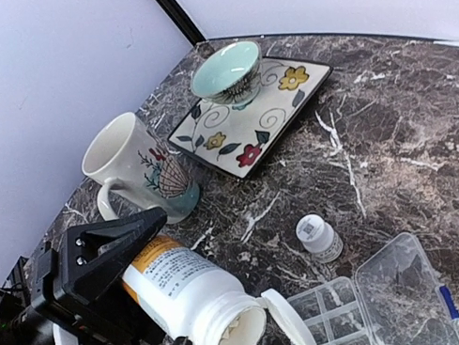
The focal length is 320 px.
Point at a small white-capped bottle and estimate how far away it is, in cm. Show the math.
Pixel: (316, 234)
Edges: (306, 248), (332, 228)
Apparent size = √((332 - 306)² + (248 - 228)²) = 33 px
Physical size ≈ 2.8 cm
Depth = focal length × physical size / apparent size = 320 × 2.8 / 33 = 27.2 cm
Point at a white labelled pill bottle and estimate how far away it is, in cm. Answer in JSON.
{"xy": [193, 298], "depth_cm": 15.4}
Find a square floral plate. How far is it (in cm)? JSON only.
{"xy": [229, 138], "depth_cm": 45.1}
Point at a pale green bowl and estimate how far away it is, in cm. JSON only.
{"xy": [225, 71], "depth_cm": 48.5}
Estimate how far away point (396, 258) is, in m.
0.25
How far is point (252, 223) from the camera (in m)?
0.36
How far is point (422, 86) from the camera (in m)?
0.32
